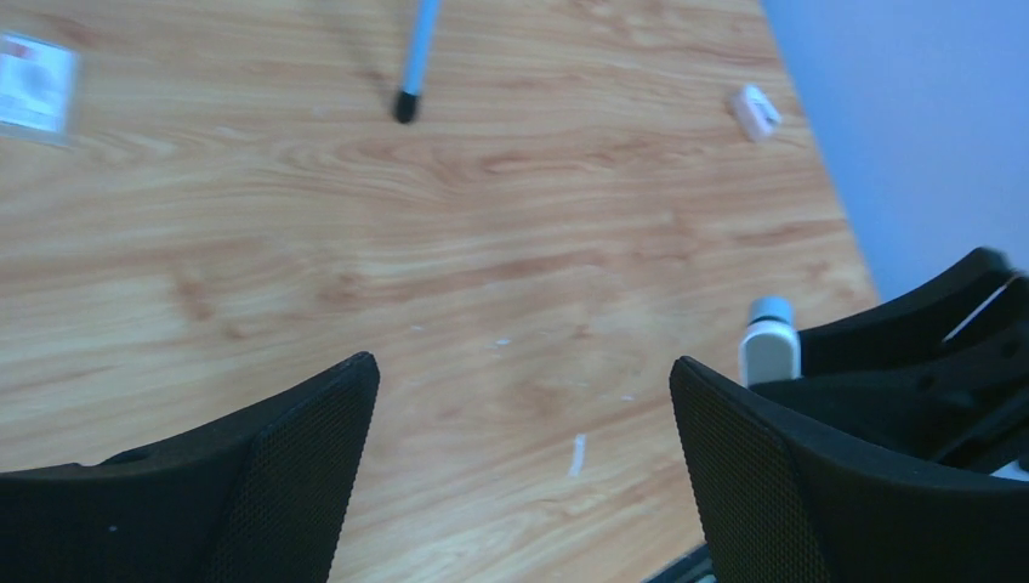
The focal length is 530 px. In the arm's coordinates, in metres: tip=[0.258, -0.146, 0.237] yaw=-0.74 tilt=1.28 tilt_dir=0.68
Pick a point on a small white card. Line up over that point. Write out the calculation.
Small white card: pixel (37, 63)
Going straight down, the gripper lands at: (365, 436)
Error right in the picture ~ -0.212 m
Error up in the picture ~ 0.186 m
Picture right, in the arm's axes = (cos(yaw), sin(yaw)) = (cos(-0.74), sin(-0.74)) = (0.738, -0.674)
Picture up, in the arm's axes = (-sin(yaw), cos(yaw)) = (0.674, 0.738)
Move = error right * picture right + error up * picture up = -0.212 * (0.738, -0.674) + 0.186 * (0.674, 0.738) = (-0.031, 0.280) m
Goal = tip + move = (0.258, -0.146) + (-0.031, 0.280) = (0.227, 0.134) m
Distance to move = sqrt((-0.031)**2 + 0.280**2) = 0.282 m
Lined up already (within 0.02 m)? 0.282 >= 0.02, so no
